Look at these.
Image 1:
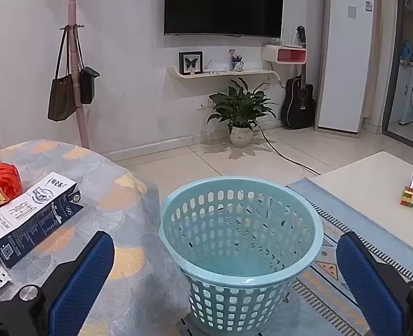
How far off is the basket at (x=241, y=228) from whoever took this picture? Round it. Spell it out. fifty-eight centimetres
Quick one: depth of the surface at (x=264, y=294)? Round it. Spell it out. thirty-six centimetres
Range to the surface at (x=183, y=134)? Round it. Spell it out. two hundred twenty-two centimetres
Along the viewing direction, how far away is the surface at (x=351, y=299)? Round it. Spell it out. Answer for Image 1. fifty-three centimetres
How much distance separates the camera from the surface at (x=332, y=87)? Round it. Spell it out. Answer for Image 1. two hundred forty centimetres
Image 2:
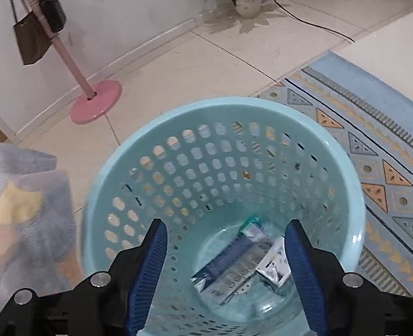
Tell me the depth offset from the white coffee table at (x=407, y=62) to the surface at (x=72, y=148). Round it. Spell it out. eighty centimetres
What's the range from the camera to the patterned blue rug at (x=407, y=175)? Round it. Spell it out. forty-three centimetres
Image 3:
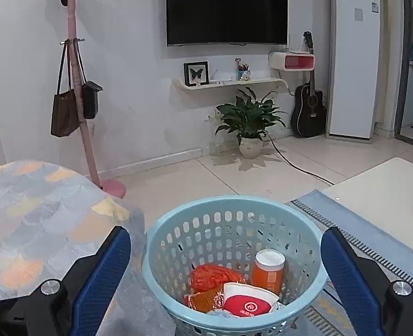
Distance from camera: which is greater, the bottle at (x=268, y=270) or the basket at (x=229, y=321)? the bottle
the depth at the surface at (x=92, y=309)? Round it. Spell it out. eight centimetres
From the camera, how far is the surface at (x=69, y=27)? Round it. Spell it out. one hundred twenty-eight centimetres
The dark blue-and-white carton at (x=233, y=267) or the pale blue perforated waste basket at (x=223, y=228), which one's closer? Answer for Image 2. the dark blue-and-white carton
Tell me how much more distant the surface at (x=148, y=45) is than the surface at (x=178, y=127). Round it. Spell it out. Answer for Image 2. one hundred forty-one centimetres
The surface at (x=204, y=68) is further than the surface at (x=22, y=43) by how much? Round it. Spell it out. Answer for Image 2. forty-three centimetres
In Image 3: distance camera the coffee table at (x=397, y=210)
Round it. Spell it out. seventy-eight centimetres
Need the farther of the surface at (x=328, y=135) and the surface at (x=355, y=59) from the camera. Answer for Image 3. the surface at (x=328, y=135)
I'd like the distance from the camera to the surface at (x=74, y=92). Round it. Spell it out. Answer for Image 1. one hundred forty-five centimetres
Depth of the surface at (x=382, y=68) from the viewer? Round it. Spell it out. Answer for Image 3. two hundred eighteen centimetres
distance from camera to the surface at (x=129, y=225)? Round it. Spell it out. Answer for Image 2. thirty-two centimetres
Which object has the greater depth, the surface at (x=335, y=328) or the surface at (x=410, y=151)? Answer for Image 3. the surface at (x=410, y=151)
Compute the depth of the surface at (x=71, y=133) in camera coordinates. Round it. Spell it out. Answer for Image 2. one hundred forty-eight centimetres
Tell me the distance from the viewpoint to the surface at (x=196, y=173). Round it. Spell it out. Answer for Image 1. one hundred eighty-six centimetres
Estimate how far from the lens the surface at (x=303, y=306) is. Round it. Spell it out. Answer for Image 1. fifty-three centimetres
